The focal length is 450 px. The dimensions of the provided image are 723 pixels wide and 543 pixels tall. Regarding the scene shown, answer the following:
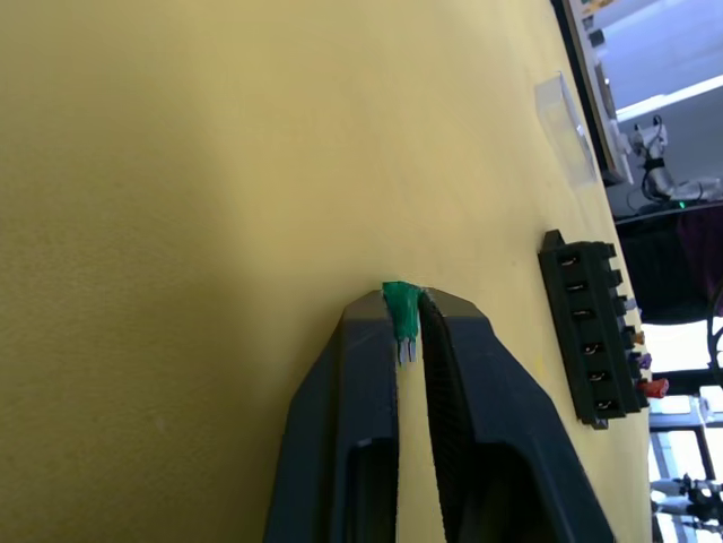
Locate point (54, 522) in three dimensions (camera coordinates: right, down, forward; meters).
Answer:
(-0.037, 0.030, 0.053)

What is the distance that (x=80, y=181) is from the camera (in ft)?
0.20

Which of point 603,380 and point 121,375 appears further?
point 603,380

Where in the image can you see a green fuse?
(399,312)

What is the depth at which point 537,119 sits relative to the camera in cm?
31.9

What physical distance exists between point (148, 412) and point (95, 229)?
0.088 ft

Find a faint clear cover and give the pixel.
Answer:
[565, 118]

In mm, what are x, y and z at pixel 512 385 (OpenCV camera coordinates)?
(22, 17, 64)

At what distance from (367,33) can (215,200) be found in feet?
0.28

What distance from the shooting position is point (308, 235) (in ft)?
0.30

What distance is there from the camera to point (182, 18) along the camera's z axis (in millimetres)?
81

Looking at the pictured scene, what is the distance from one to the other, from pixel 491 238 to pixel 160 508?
0.491 ft

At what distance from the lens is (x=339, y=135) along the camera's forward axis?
109 millimetres

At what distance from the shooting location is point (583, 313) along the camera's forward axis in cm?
22.8

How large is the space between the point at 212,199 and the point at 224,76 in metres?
0.03

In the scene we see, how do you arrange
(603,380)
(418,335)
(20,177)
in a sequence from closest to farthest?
1. (20,177)
2. (418,335)
3. (603,380)

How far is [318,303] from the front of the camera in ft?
0.30

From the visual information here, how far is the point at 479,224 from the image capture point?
170mm

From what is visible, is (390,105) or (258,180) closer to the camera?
(258,180)
